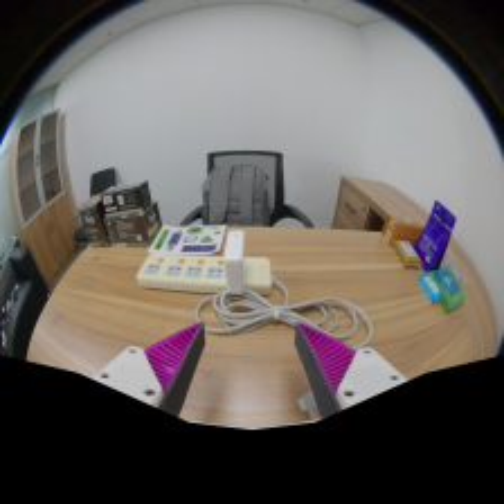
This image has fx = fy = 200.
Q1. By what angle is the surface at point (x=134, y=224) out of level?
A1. 87 deg

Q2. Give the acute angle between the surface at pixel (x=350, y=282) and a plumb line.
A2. 90 deg

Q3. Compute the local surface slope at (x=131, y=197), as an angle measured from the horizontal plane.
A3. 89 deg

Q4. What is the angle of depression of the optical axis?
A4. 37 deg

